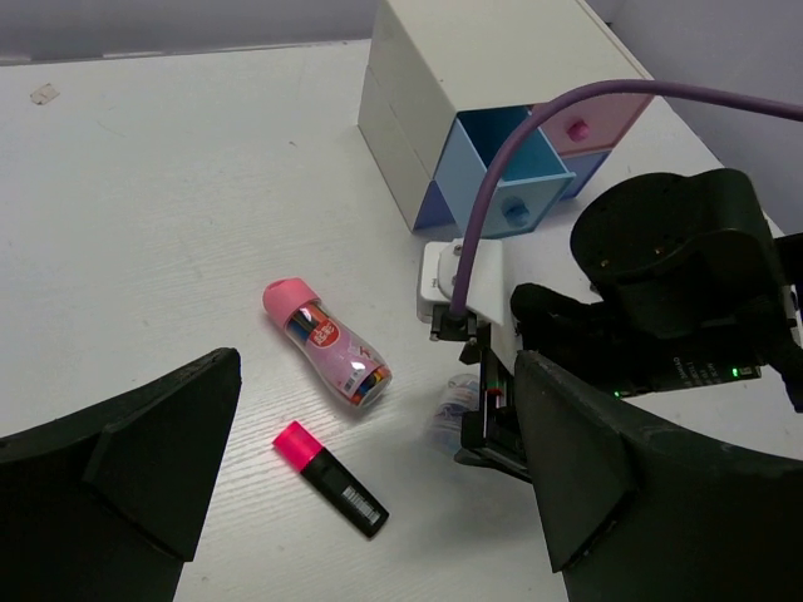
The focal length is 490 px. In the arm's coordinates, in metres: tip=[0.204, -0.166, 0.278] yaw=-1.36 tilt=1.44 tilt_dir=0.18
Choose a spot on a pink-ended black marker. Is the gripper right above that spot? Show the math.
Pink-ended black marker: pixel (303, 450)
Where the gripper would land: (307, 508)
Offset right in the image ≈ -0.008 m
Offset up in the image ≈ 0.040 m
Image right, in the arm's axes = (cos(yaw), sin(yaw)) = (cos(-1.36), sin(-1.36)) = (0.209, -0.978)
Image up, in the arm's axes = (-sin(yaw), cos(yaw)) = (0.978, 0.209)
Move = offset right × image right + offset up × image up = -0.008 × (0.209, -0.978) + 0.040 × (0.978, 0.209) = (0.037, 0.016) m
Goal = tip + move = (0.204, -0.166) + (0.037, 0.016) = (0.241, -0.150) m
Distance to move = √(0.037² + 0.016²) = 0.040 m
Lined up (within 0.02 m)? 0.040 ≥ 0.02, so no
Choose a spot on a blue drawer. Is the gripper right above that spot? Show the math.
Blue drawer: pixel (536, 181)
Where the gripper would land: (307, 508)
Offset right in the image ≈ 0.143 m
Offset up in the image ≈ 0.216 m
Image right, in the arm's axes = (cos(yaw), sin(yaw)) = (cos(-1.36), sin(-1.36)) = (0.209, -0.978)
Image up, in the arm's axes = (-sin(yaw), cos(yaw)) = (0.978, 0.209)
Move = offset right × image right + offset up × image up = 0.143 × (0.209, -0.978) + 0.216 × (0.978, 0.209) = (0.241, -0.095) m
Goal = tip + move = (0.204, -0.166) + (0.241, -0.095) = (0.445, -0.261) m
Distance to move = √(0.241² + (-0.095)²) = 0.259 m
Lined up (within 0.02 m)? 0.259 ≥ 0.02, so no
